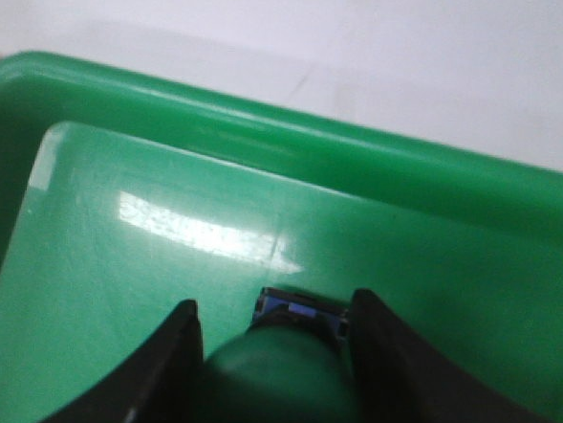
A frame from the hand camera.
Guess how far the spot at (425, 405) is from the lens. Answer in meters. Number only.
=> 0.069
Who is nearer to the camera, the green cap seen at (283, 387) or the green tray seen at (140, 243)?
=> green cap
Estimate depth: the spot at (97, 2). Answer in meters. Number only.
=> 0.196
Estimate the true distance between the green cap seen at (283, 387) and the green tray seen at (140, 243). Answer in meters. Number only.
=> 0.112
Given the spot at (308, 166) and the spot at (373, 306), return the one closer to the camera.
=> spot at (373, 306)
